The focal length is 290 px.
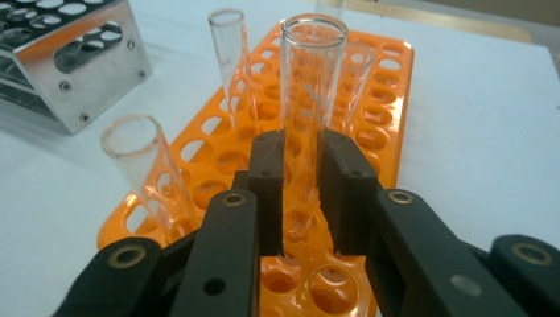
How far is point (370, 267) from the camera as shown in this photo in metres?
0.079

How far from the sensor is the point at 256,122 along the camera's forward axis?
0.171 m

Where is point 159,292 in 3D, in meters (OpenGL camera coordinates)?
(-0.025, -0.028, -0.060)

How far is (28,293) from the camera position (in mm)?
154

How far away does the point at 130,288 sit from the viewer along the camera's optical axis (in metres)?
0.052

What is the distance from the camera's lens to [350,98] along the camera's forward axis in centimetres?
18.8

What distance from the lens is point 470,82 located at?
28.9cm

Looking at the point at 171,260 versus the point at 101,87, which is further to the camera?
the point at 101,87

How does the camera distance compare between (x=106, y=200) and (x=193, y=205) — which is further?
(x=106, y=200)

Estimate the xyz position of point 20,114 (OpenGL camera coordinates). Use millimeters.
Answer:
(-222, 39, -245)

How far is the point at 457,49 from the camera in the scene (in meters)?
0.326

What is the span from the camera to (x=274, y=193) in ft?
0.262

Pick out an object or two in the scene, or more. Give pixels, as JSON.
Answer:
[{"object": "clear glass test tube", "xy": [311, 119]}]

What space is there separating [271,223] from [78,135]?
0.728 ft

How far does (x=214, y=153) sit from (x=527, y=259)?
13.3 centimetres

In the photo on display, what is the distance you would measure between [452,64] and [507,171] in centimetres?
14.6

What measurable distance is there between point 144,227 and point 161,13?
1.128ft

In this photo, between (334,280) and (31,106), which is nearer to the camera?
(334,280)
